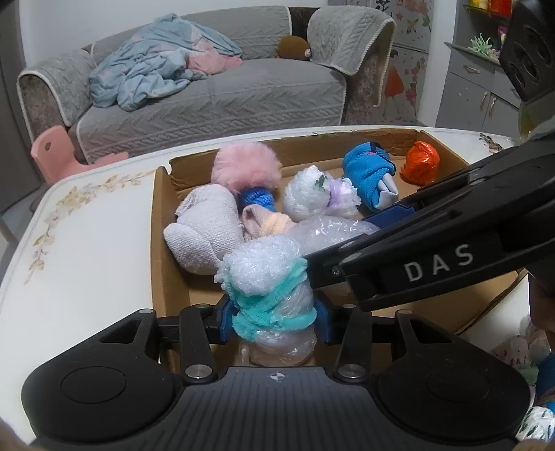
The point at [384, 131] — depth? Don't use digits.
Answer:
twenty-nine centimetres
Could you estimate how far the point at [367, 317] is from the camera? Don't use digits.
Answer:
nine centimetres
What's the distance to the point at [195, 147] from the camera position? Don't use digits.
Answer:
thirty-five centimetres
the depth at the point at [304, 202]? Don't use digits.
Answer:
twenty centimetres
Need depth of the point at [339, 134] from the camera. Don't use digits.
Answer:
twenty-seven centimetres
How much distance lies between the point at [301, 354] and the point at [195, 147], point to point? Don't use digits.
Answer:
thirty-two centimetres
